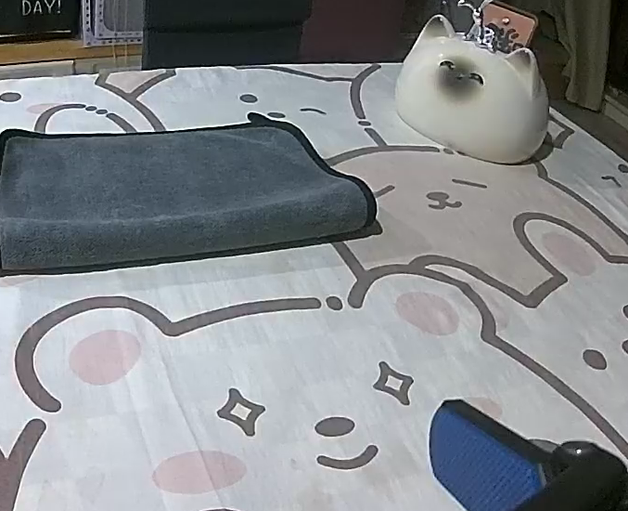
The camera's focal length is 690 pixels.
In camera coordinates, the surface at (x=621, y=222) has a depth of 66 cm.
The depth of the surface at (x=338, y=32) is 221 cm.
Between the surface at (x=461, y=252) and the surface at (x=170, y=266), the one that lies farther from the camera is the surface at (x=461, y=252).
